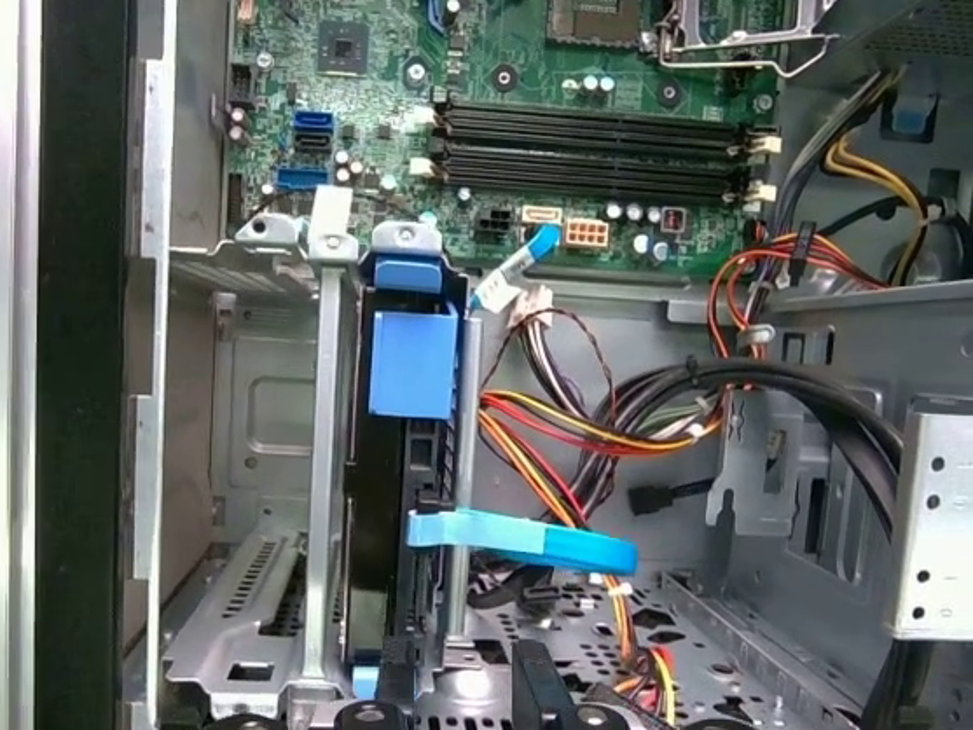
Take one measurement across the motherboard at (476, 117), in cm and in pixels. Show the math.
Physical size ~ 23.1 cm
Endpoints: (228, 104), (757, 132)
Size in the image = sqrt((757 - 228)**2 + (132 - 104)**2) = 530 px
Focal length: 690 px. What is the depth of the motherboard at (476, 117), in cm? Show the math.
Distance from the camera = focal length * physical size / size in the image = 690 * 23.1 / 530 = 30.1 cm
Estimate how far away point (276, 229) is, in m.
0.168
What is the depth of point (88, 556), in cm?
15.8
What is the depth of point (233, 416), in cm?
32.7
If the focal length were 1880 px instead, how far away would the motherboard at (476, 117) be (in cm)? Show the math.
Distance from the camera = focal length * physical size / size in the image = 1880 * 23.1 / 530 = 81.9 cm
